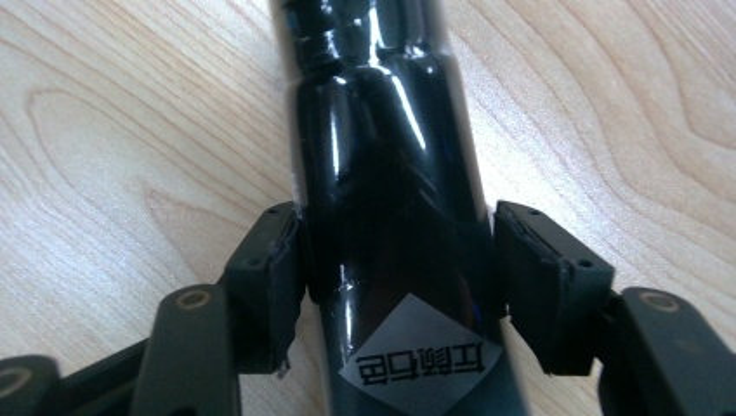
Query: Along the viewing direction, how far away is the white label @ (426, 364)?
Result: 0.077 m or so.
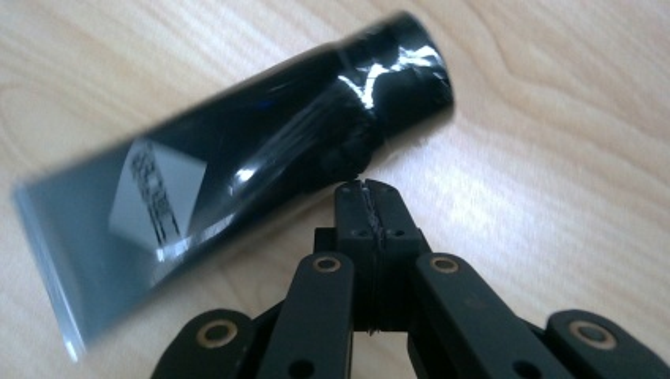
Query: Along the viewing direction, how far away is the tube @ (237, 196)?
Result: 0.100 m or so.
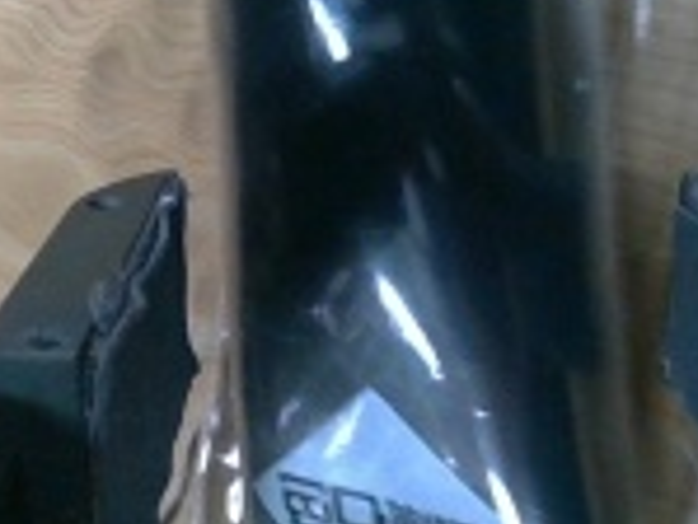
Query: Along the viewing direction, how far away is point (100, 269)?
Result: 0.082 m or so.
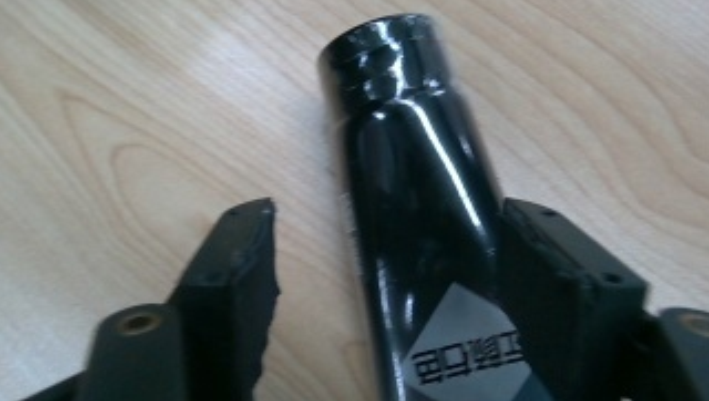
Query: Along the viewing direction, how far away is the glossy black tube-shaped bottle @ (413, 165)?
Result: 0.109 m or so.
